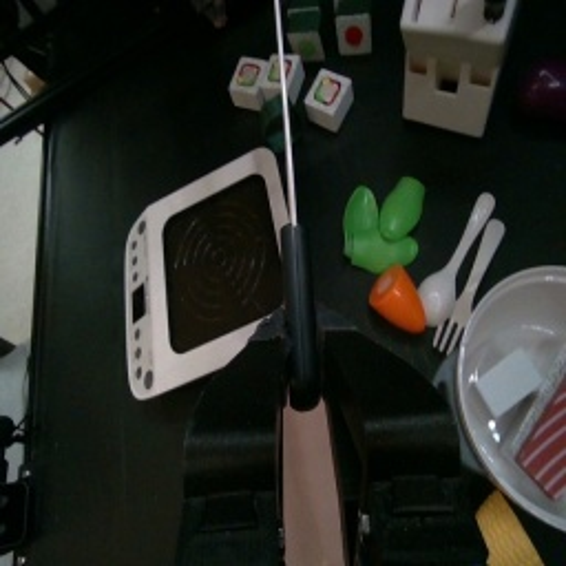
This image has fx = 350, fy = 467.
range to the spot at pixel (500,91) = 33.9 centimeters
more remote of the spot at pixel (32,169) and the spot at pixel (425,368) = The spot at pixel (32,169)
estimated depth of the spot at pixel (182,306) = 32.9 centimeters
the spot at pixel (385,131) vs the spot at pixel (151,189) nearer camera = The spot at pixel (385,131)
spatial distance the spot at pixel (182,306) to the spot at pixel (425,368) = 22.0 centimeters
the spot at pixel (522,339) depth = 26.5 centimeters
